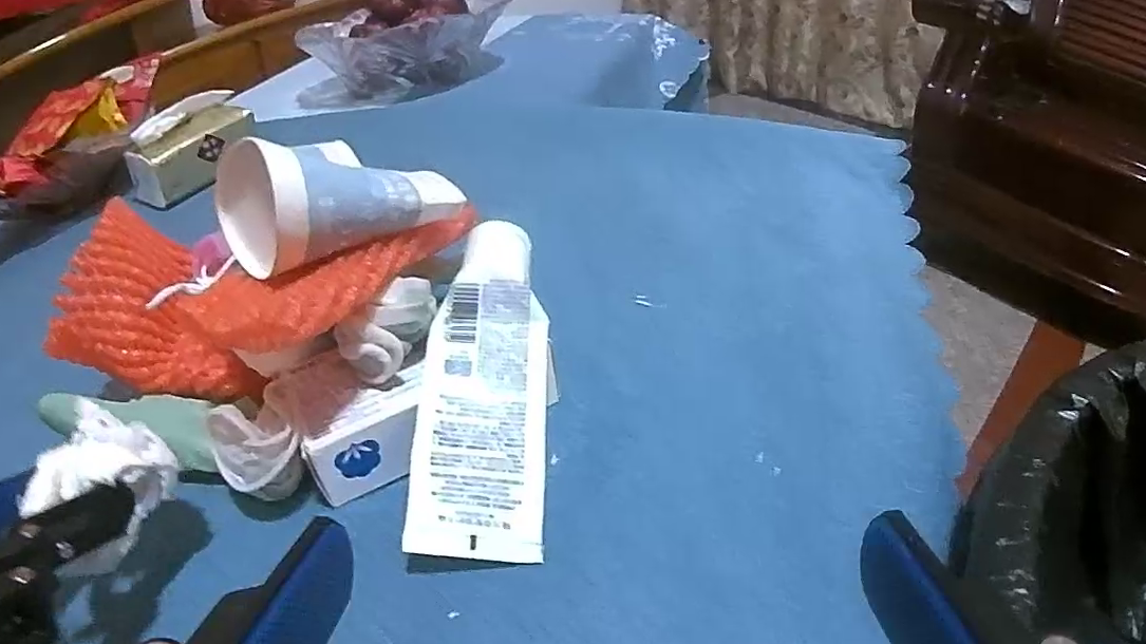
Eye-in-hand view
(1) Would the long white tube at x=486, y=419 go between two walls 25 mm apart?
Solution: No
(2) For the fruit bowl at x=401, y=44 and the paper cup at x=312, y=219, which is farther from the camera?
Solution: I think the fruit bowl.
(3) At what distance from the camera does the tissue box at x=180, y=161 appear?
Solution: Somewhere near 474 mm.
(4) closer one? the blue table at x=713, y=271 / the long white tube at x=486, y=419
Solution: The long white tube is closer to the camera.
